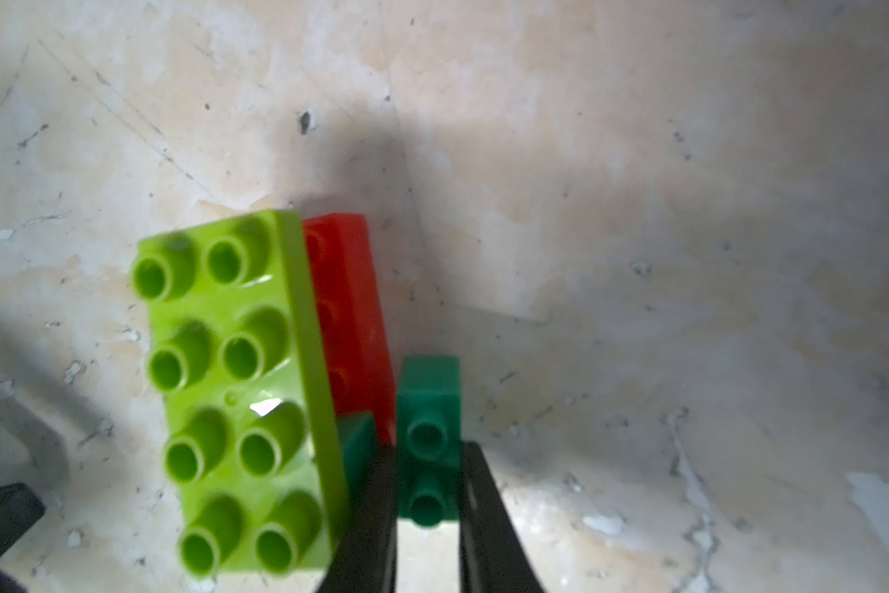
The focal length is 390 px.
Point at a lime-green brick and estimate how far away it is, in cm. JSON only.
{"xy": [235, 365], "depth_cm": 6.9}
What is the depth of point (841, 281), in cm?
9.4
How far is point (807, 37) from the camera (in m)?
0.09
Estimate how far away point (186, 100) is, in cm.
12.8
